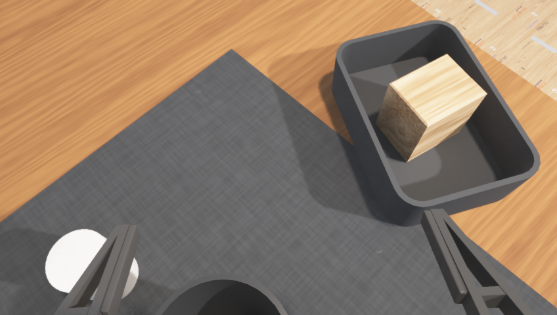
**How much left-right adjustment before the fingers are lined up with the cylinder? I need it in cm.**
left: 12.6

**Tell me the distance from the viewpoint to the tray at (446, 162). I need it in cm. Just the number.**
33.2

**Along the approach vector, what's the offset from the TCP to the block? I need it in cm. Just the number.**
16.1

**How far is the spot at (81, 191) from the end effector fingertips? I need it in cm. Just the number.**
27.0

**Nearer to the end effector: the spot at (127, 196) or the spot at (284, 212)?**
spot at (284, 212)

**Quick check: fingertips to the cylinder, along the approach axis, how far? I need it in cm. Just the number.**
7.8

